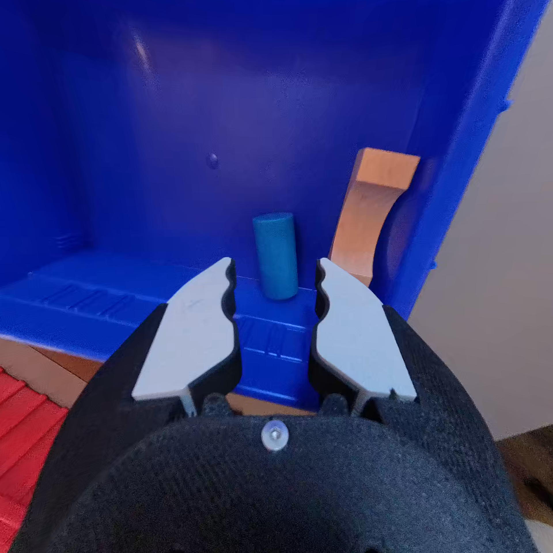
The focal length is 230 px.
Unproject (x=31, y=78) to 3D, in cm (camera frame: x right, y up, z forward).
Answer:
(-17.1, 13.8, 16.2)

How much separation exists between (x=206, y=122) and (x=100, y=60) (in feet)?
0.266

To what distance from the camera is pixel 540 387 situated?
206mm

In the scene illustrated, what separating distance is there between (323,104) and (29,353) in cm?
40.6

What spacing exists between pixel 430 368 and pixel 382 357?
0.013 m

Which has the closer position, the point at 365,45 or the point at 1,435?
the point at 365,45

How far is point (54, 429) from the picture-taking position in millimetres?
301

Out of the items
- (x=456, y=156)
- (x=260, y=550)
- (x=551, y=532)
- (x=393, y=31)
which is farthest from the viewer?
(x=551, y=532)

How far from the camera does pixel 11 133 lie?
159 mm

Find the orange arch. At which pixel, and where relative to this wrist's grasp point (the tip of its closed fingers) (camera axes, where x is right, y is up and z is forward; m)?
(368,215), offset (0.063, 0.033, 0.014)

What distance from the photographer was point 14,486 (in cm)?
25.2

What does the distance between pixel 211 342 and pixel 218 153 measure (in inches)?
5.79

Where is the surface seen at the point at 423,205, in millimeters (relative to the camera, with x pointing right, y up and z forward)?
(76, 37, 120)

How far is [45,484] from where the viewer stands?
0.150 ft

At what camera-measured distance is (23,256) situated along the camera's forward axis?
17.9 cm

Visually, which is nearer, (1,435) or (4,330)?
(4,330)

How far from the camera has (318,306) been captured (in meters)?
0.106

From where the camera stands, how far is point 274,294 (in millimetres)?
178

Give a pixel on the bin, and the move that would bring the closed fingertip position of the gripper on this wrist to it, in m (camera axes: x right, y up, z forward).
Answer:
[119, 149], offset (-0.121, 0.090, 0.036)
